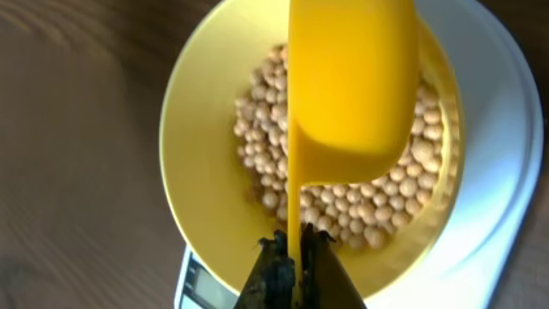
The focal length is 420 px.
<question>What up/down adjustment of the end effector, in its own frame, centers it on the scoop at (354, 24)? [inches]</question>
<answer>2.0 inches up</answer>
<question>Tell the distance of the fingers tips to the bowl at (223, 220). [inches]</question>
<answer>3.4 inches</answer>
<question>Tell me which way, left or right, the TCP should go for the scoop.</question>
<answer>right</answer>
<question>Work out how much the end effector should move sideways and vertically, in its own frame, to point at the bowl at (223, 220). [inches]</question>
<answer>1.0 inches left, then 1.6 inches down</answer>
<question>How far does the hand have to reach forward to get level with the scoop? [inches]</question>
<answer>0.9 inches</answer>
